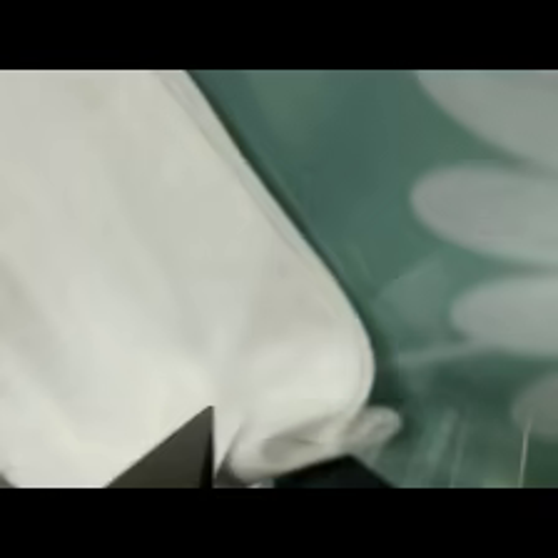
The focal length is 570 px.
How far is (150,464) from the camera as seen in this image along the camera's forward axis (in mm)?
143

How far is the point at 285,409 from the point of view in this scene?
173 mm

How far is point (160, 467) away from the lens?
0.462ft
